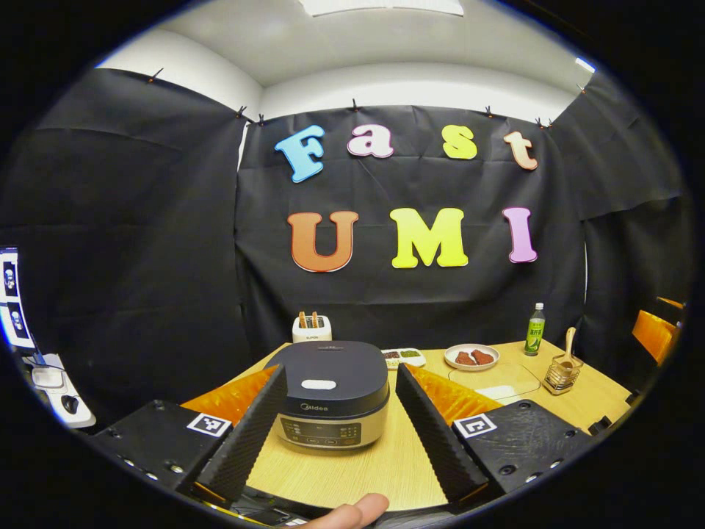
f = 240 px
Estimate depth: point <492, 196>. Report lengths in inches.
35.9 inches.
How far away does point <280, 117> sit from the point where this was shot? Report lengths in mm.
1062 millimetres from the camera.
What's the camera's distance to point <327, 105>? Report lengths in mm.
Depth: 1119 millimetres.
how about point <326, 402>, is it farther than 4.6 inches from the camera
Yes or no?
yes
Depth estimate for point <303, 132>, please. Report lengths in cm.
103.6 centimetres from the camera.
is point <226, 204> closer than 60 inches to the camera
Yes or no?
yes
